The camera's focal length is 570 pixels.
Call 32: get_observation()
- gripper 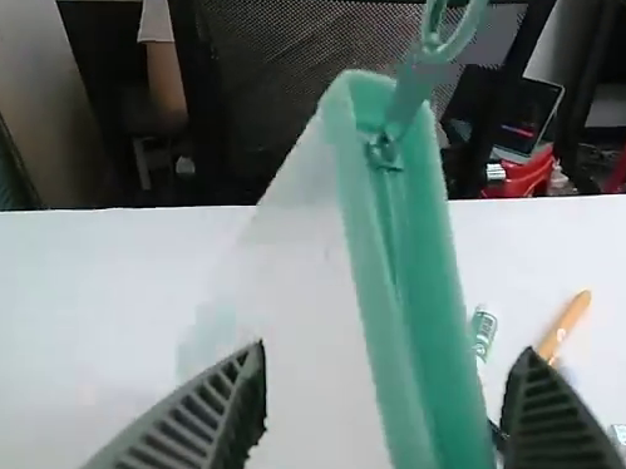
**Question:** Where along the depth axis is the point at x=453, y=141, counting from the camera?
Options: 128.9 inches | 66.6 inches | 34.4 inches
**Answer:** 34.4 inches

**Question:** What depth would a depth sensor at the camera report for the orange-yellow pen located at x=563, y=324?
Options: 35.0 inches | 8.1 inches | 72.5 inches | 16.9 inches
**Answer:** 16.9 inches

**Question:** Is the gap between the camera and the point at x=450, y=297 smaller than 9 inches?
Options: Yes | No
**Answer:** Yes

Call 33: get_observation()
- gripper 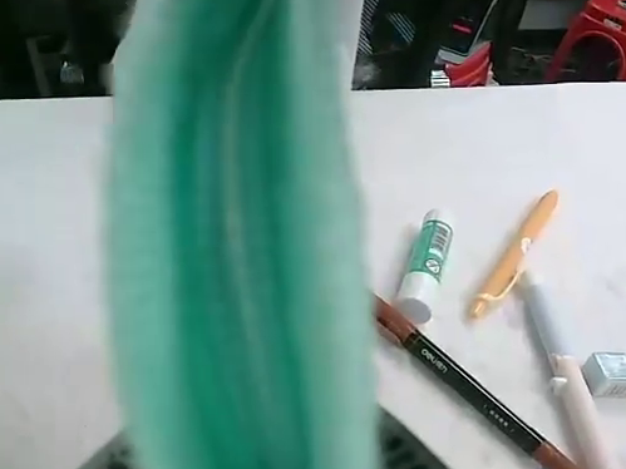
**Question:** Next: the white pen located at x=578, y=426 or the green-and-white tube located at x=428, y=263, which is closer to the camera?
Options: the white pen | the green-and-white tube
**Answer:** the white pen

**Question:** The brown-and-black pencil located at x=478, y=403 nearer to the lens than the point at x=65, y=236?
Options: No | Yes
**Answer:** Yes

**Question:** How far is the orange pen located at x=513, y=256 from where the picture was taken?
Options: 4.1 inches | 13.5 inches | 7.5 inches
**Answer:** 13.5 inches

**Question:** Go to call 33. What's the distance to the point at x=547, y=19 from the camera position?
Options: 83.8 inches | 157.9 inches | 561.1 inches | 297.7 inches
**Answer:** 83.8 inches

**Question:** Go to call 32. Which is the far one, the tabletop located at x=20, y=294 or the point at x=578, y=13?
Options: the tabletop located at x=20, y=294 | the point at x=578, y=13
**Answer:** the point at x=578, y=13

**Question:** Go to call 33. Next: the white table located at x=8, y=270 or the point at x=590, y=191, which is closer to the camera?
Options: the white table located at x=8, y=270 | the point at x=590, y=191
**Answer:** the white table located at x=8, y=270

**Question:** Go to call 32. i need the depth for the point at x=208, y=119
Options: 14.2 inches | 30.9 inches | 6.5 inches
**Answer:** 30.9 inches

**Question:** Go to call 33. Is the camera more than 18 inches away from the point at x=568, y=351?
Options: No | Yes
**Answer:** No

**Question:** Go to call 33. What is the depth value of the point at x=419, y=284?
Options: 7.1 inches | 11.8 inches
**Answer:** 11.8 inches

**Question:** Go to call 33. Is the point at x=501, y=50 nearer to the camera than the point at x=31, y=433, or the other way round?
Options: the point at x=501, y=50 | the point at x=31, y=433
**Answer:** the point at x=31, y=433

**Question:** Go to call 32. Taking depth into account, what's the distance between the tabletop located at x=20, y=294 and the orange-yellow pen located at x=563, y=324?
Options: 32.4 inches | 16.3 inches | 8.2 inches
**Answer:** 16.3 inches

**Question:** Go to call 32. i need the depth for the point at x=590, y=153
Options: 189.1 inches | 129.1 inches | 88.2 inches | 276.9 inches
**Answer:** 88.2 inches

